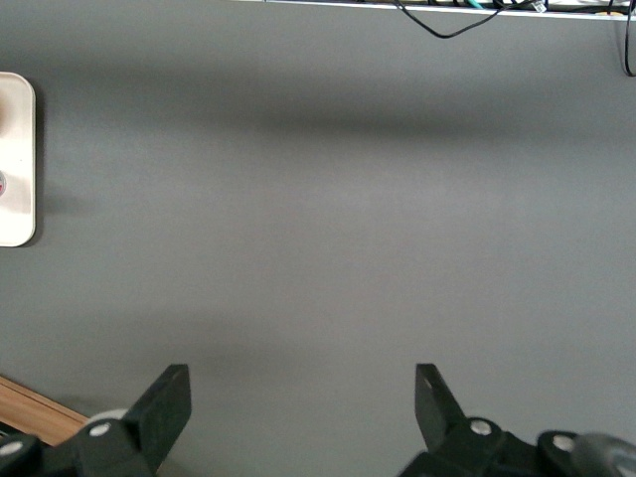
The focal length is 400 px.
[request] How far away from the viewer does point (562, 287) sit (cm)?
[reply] 62.9cm
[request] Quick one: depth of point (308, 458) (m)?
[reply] 0.645m
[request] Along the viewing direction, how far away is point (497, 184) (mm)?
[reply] 608mm
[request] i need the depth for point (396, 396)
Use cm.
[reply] 63.7cm
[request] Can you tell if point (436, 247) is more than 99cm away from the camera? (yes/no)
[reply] No
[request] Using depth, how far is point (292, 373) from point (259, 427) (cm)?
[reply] 10.5cm
